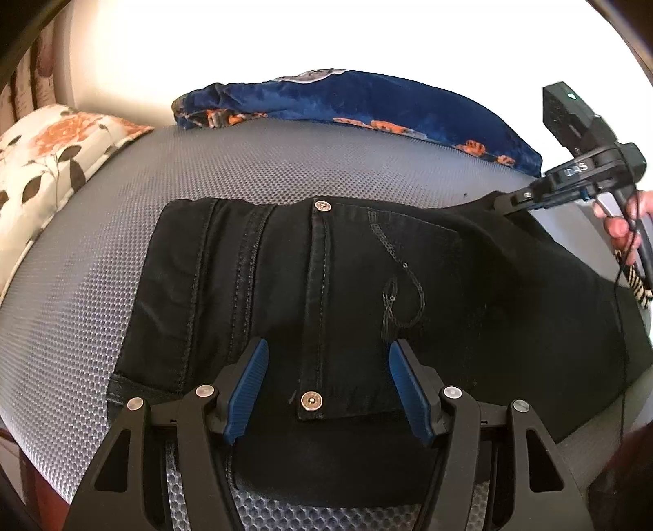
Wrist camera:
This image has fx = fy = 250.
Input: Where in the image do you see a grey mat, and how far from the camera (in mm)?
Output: column 253, row 163, 257 mm
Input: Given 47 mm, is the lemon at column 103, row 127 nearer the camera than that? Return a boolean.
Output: I can't answer that: there isn't a lemon in the photo.
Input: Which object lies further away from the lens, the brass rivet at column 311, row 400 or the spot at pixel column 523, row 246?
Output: the spot at pixel column 523, row 246
